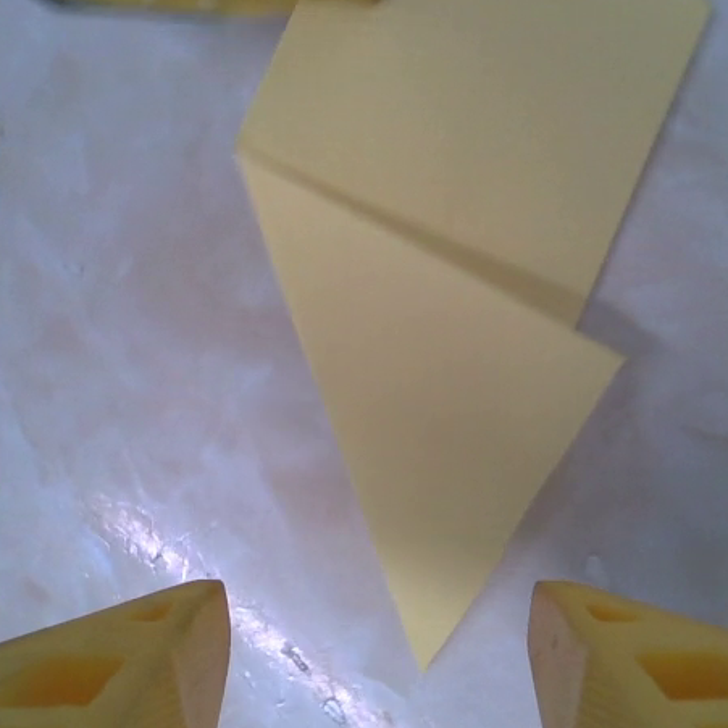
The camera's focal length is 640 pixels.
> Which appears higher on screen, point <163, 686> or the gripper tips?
the gripper tips
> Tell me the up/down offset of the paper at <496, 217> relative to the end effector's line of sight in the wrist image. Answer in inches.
up: 1.4 inches
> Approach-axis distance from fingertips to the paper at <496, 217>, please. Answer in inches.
4.2 inches
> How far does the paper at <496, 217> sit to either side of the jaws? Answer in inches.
right: 1.3 inches
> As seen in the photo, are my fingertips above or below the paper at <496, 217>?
below
